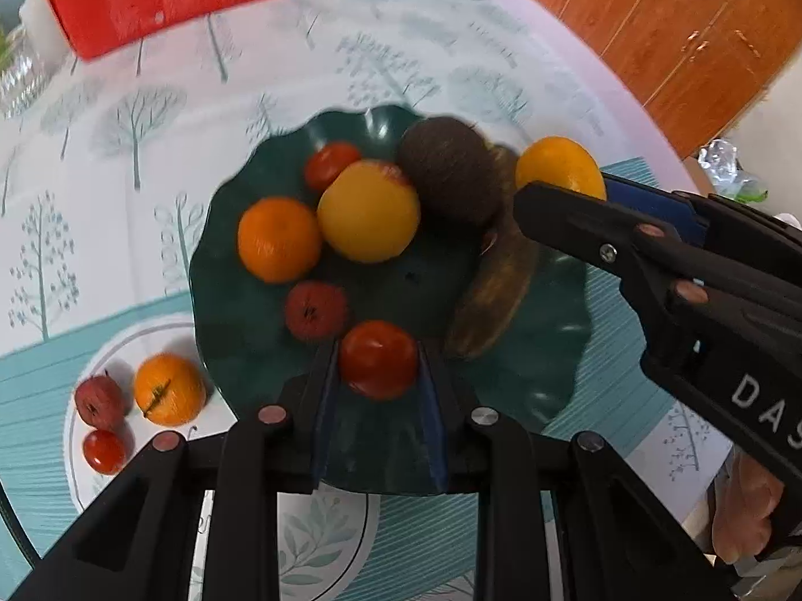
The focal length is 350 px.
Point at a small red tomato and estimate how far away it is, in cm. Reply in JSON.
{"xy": [379, 359], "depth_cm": 10.7}
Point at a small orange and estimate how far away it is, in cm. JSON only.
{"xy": [280, 240], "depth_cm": 17.2}
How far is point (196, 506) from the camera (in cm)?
6.1
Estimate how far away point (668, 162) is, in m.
0.32
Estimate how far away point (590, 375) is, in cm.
20.7
